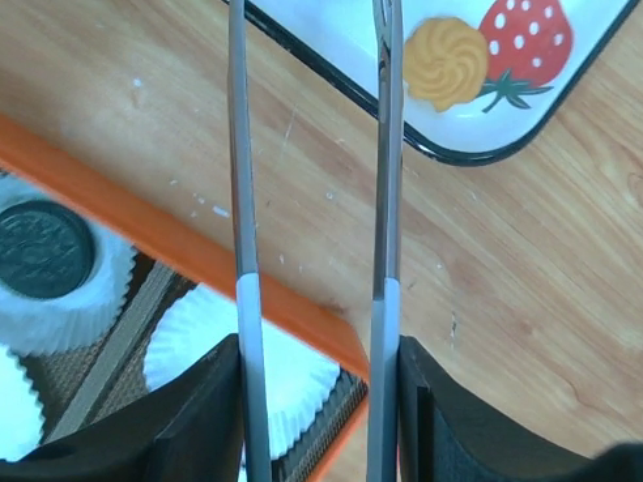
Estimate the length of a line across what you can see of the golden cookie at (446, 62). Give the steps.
True size ≈ 4.0 cm
Endpoints: (446, 17), (446, 109)
Size in the image = 109 - 17 = 92 px
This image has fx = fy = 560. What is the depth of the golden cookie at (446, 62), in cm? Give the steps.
Distance = focal length * true size / size in the image = 560 * 4.0 / 92 = 24.3 cm
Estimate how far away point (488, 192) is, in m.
0.291
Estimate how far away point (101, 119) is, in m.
0.261
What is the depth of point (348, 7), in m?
0.256
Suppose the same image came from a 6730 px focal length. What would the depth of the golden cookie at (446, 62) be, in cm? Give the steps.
Distance = focal length * true size / size in the image = 6730 * 4.0 / 92 = 292.6 cm
